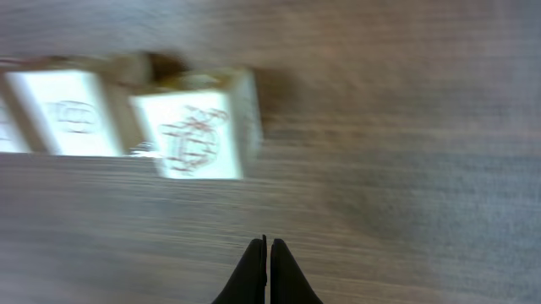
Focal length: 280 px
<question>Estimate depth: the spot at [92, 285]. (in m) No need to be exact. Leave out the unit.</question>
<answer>0.20</answer>
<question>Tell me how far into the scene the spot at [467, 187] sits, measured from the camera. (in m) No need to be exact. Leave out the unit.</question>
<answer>0.11</answer>
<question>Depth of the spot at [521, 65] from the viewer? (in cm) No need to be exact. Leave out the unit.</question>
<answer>8</answer>
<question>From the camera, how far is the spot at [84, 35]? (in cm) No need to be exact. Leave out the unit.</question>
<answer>11</answer>
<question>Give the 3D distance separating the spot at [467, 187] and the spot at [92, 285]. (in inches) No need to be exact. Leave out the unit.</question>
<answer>10</answer>
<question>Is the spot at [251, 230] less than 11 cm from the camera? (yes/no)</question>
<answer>No</answer>
